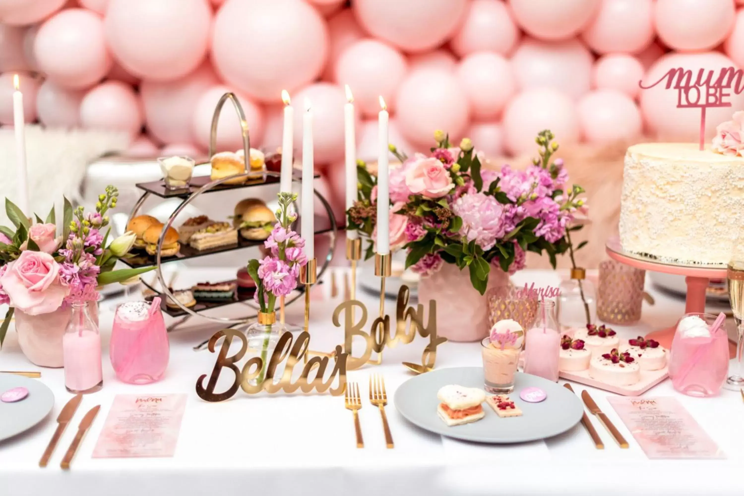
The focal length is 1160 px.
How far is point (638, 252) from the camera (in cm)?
185.7
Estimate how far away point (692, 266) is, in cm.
179.9
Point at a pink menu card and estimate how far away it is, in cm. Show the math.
Location: (665, 427)
Opposite edges: (608, 398), (725, 457)
Size in pixels = √((725 - 608)² + (457 - 398)²) = 131 px
Actual size ≈ 17.7 cm
Depth = focal length × actual size / size in pixels = 1160 × 17.7 / 131 = 156.7 cm
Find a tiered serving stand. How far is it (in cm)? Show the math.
Location: (193, 253)
Opposite edges: (170, 329), (244, 113)
Size in pixels = √((244 - 170)² + (329 - 113)²) = 228 px
Actual size ≈ 36.7 cm
Depth = focal length × actual size / size in pixels = 1160 × 36.7 / 228 = 186.7 cm
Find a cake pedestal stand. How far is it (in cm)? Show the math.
Location: (680, 269)
Opposite edges: (611, 238), (735, 345)
Size in pixels = √((735 - 611)² + (345 - 238)²) = 164 px
Actual size ≈ 26.3 cm
Depth = focal length × actual size / size in pixels = 1160 × 26.3 / 164 = 186.0 cm
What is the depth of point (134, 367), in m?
1.69
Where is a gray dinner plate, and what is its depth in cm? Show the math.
Location: (491, 424)
Opposite edges: (394, 399), (580, 416)
Size in pixels = √((580 - 394)² + (416 - 399)²) = 187 px
Actual size ≈ 25.6 cm
Depth = focal length × actual size / size in pixels = 1160 × 25.6 / 187 = 158.8 cm
